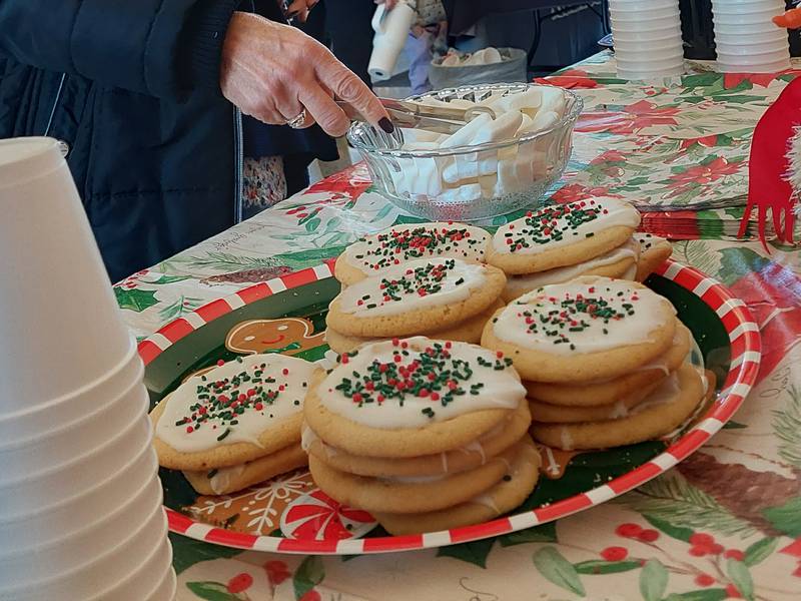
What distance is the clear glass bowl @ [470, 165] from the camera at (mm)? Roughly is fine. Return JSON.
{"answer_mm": 1172}
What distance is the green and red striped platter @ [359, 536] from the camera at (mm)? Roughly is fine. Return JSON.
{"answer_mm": 828}
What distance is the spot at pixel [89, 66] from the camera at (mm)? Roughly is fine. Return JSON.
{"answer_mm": 1169}
